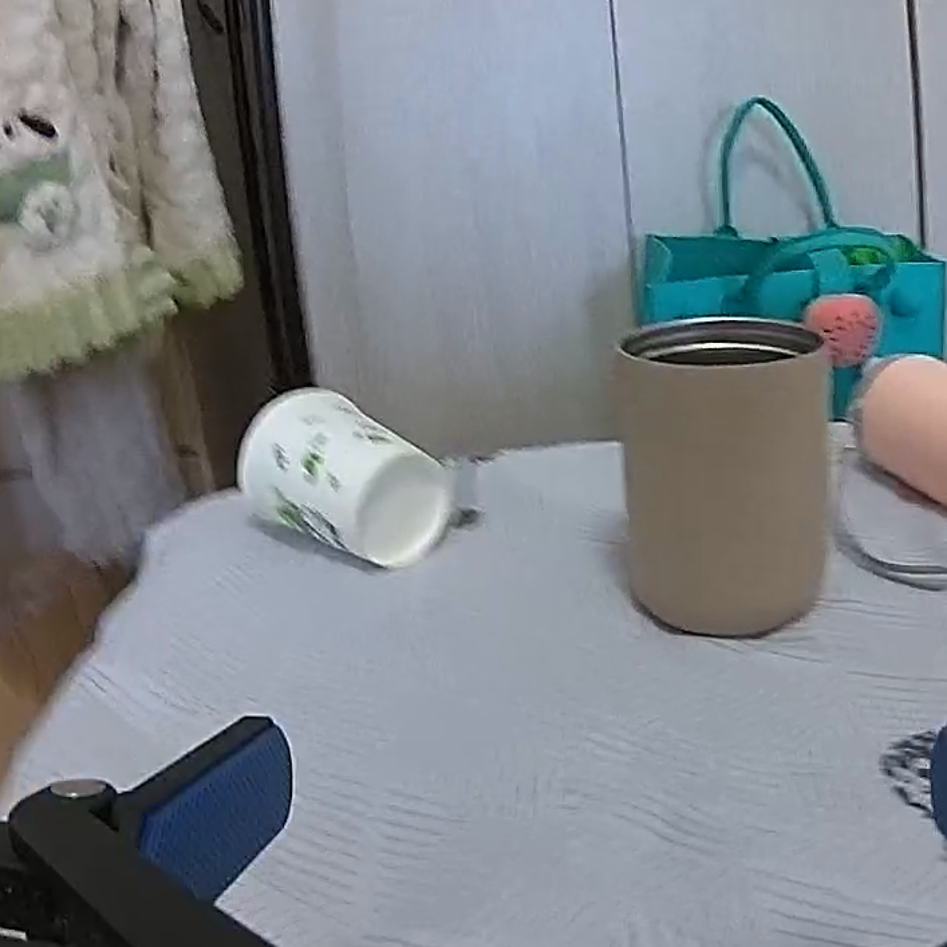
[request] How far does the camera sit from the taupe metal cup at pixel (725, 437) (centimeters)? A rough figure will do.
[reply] I'd estimate 33 cm.
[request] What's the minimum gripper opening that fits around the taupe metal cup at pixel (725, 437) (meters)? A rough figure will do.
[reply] Roughly 0.07 m.
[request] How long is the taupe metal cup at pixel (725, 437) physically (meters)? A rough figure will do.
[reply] It comes to about 0.12 m.
